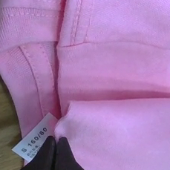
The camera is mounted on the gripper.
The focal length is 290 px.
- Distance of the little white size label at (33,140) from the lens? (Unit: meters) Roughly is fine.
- Depth: 0.16 m.
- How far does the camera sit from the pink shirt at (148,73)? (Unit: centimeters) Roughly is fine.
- Approximately 18 cm.
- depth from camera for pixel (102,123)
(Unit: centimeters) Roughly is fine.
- That's 16 cm.
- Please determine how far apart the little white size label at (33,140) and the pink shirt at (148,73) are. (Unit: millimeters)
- Best guess: 79 mm.
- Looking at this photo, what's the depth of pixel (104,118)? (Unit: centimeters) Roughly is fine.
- It's roughly 16 cm from the lens.
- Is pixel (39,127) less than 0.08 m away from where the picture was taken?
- No
